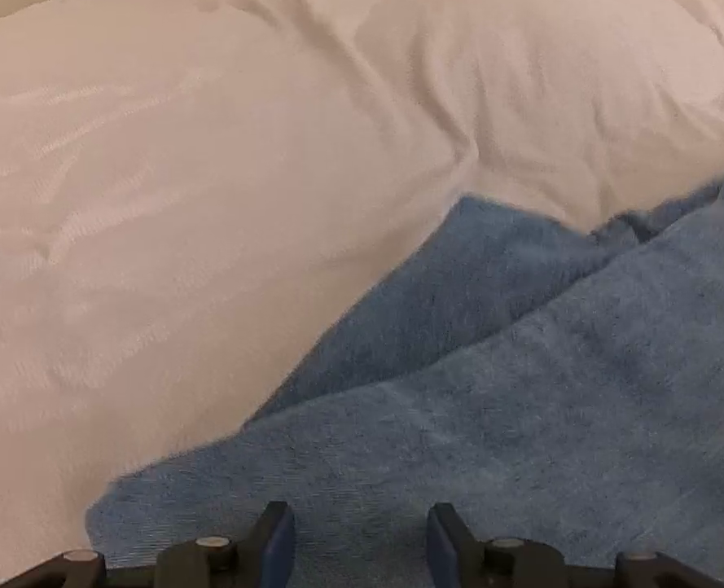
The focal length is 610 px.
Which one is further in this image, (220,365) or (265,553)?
(220,365)

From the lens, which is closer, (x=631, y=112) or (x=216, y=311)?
(x=216, y=311)

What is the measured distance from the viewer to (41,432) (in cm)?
25.6

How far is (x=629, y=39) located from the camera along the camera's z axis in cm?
54.5

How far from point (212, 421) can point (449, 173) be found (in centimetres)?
23.7

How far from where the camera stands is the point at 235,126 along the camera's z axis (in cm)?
46.2

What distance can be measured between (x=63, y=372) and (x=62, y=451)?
0.168ft

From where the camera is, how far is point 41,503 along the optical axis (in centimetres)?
22.7

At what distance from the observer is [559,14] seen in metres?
0.57

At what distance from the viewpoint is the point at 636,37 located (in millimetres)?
551

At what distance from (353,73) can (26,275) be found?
1.046ft

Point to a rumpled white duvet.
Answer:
[93, 190]

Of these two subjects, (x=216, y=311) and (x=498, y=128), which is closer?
(x=216, y=311)

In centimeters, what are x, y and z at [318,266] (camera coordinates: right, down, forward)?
(-2.5, -1.6, 34.1)

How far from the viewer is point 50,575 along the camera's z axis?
0.08 meters

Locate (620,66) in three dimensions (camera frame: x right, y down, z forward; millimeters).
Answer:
(239, -221, 509)

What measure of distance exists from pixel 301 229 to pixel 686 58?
46.7 centimetres

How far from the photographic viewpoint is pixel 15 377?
282 mm
